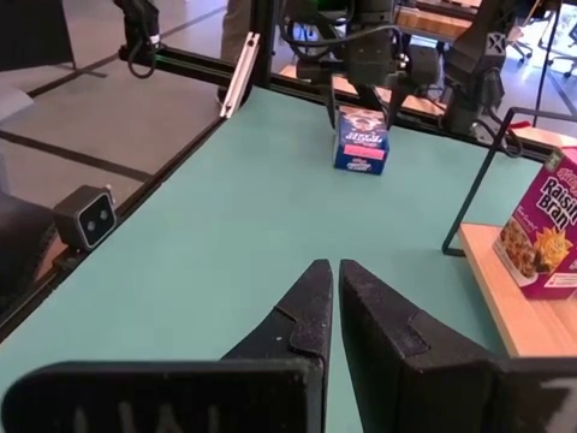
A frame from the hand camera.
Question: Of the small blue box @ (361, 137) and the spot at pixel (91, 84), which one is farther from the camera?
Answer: The spot at pixel (91, 84), it's more distant.

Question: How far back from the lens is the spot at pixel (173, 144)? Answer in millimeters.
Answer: I'd say 2176 millimeters.

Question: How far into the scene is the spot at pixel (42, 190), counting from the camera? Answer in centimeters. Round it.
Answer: The camera is 177 centimeters from the spot at pixel (42, 190).

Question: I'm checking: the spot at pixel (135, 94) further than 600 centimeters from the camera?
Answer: no

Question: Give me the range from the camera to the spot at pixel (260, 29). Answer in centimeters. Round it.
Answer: Its depth is about 66 centimeters.

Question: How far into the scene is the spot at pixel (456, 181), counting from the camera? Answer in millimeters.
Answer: It's 567 millimeters away.

